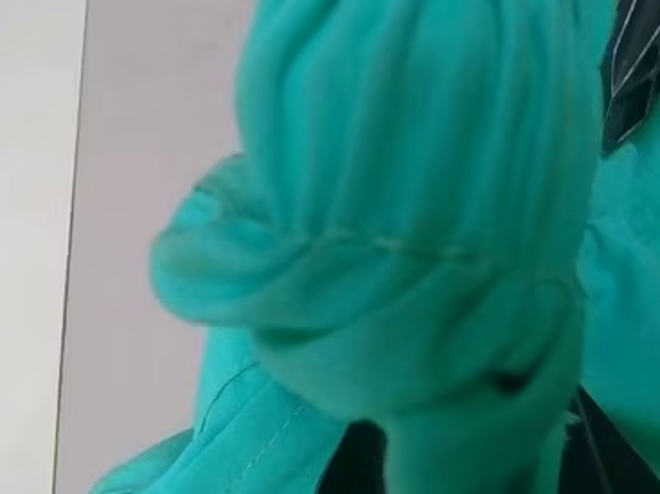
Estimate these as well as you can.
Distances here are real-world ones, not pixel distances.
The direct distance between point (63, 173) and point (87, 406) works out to 0.125 meters.
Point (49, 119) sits 0.375 meters from the camera.
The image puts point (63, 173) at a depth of 0.350 meters.
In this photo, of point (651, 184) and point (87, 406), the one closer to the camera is point (651, 184).
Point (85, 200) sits 0.336 meters from the camera.
